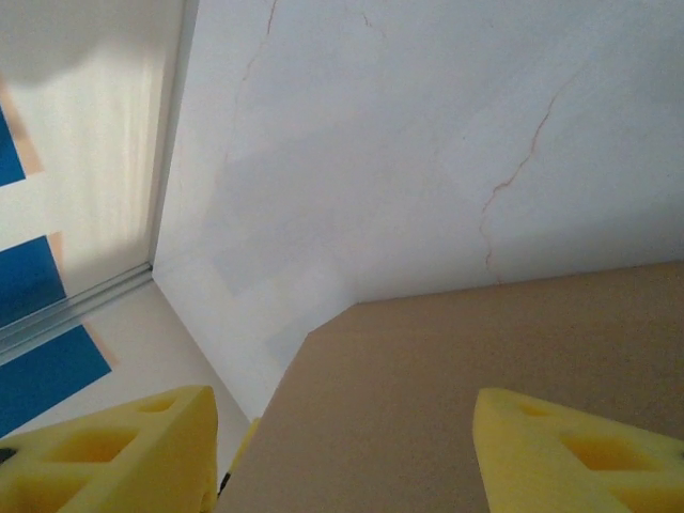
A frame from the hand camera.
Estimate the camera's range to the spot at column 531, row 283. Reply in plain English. The spot at column 531, row 283 appears at a camera distance of 20.2 centimeters.
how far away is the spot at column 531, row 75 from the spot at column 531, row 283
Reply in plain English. A string stretched from the spot at column 531, row 283 to the spot at column 531, row 75 would measure 9.4 centimeters.
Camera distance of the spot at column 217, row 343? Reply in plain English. In camera coordinates, the spot at column 217, row 343 has a depth of 64.8 centimeters.
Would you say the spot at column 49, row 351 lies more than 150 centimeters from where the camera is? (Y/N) N
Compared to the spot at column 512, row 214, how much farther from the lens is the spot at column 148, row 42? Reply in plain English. The additional distance from the camera to the spot at column 148, row 42, beyond the spot at column 512, row 214, is 14.6 centimeters.
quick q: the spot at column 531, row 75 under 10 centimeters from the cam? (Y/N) N
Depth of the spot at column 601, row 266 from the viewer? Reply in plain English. Measured from the camera, the spot at column 601, row 266 is 17.9 centimeters away.
